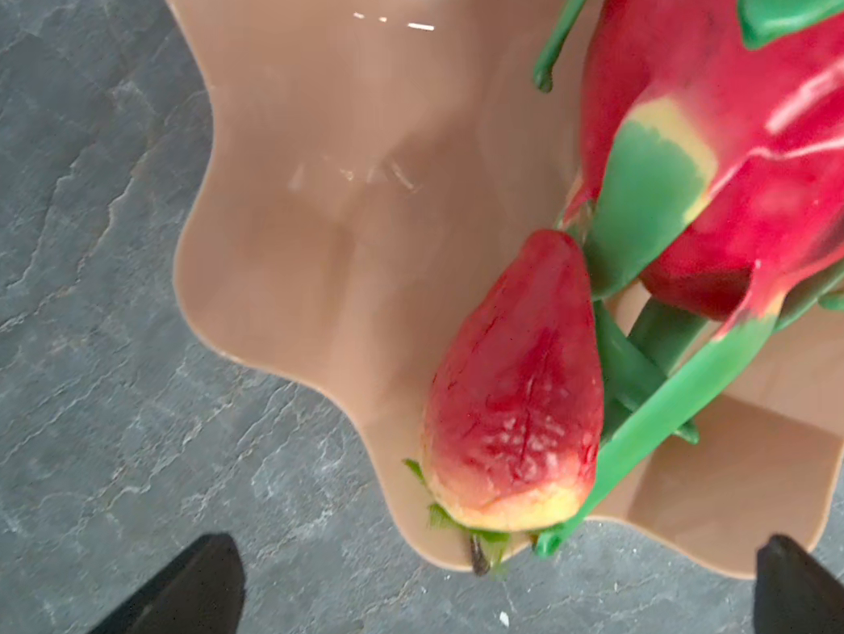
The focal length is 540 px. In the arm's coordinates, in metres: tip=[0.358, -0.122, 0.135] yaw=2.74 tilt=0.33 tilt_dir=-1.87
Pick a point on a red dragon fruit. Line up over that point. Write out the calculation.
Red dragon fruit: at (821, 70)
Where the gripper would land: (491, 469)
Gap right in the image ≈ 0.062 m
Gap up in the image ≈ 0.083 m
Image right, in the arm's axes = (cos(yaw), sin(yaw)) = (cos(2.74), sin(2.74)) = (-0.920, 0.391)
Image up, in the arm's axes = (-sin(yaw), cos(yaw)) = (-0.391, -0.920)
Move = gap right × image right + gap up × image up = 0.062 × (-0.920, 0.391) + 0.083 × (-0.391, -0.920) = (-0.089, -0.052) m
New position = tip + move = (0.358, -0.122) + (-0.089, -0.052) = (0.269, -0.174) m
Length of the move = √((-0.089)² + (-0.052)²) = 0.103 m
Lined up before the move (within 0.02 m)? 0.103 ≥ 0.02, so no
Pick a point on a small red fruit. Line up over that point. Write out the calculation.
Small red fruit: at (516, 397)
Where the gripper would land: (491, 469)
Gap right in the image ≈ 0.006 m
Gap up in the image ≈ 0.016 m
Image right, in the arm's axes = (cos(yaw), sin(yaw)) = (cos(2.74), sin(2.74)) = (-0.920, 0.391)
Image up, in the arm's axes = (-sin(yaw), cos(yaw)) = (-0.391, -0.920)
Move = gap right × image right + gap up × image up = 0.006 × (-0.920, 0.391) + 0.016 × (-0.391, -0.920) = (-0.012, -0.012) m
New position = tip + move = (0.358, -0.122) + (-0.012, -0.012) = (0.346, -0.134) m
Length of the move = √((-0.012)² + (-0.012)²) = 0.017 m
Lined up before the move (within 0.02 m)? 0.017 < 0.02, so yes
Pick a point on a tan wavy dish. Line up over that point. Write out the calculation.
Tan wavy dish: at (335, 86)
Where the gripper would land: (491, 469)
Gap right in the image ≈ -0.053 m
Gap up in the image ≈ 0.092 m
Image right, in the arm's axes = (cos(yaw), sin(yaw)) = (cos(2.74), sin(2.74)) = (-0.920, 0.391)
Image up, in the arm's axes = (-sin(yaw), cos(yaw)) = (-0.391, -0.920)
Move = gap right × image right + gap up × image up = -0.053 × (-0.920, 0.391) + 0.092 × (-0.391, -0.920) = (0.013, -0.105) m
New position = tip + move = (0.358, -0.122) + (0.013, -0.105) = (0.371, -0.227) m
Length of the move = √(0.013² + (-0.105)²) = 0.106 m
Lined up before the move (within 0.02 m)? 0.106 ≥ 0.02, so no
